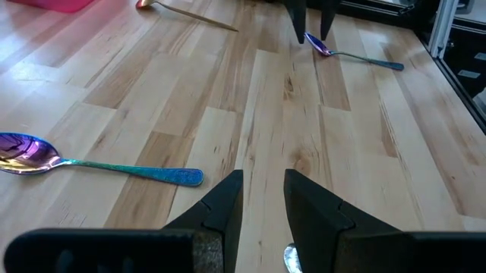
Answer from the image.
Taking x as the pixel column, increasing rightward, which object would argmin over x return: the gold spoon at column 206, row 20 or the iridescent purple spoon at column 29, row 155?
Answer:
the iridescent purple spoon
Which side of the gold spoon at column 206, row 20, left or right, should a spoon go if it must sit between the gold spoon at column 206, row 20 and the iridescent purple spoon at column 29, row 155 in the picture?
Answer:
left
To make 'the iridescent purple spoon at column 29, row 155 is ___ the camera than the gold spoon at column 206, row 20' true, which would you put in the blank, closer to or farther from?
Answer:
closer to
